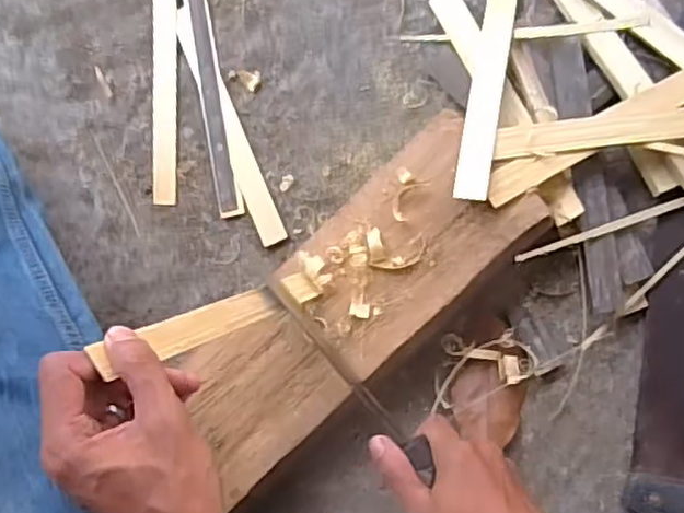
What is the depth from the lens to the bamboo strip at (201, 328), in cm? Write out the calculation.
Opposite edges: (93, 365), (312, 286)
Real span parallel to the image plane ≈ 15.1 cm
Apparent span = √((312 - 93)² + (365 - 286)²) = 233 px
Focal length ≈ 730 px
Distance from the camera = focal length · real span / apparent span = 730 · 15.1 / 233 = 47.3 cm
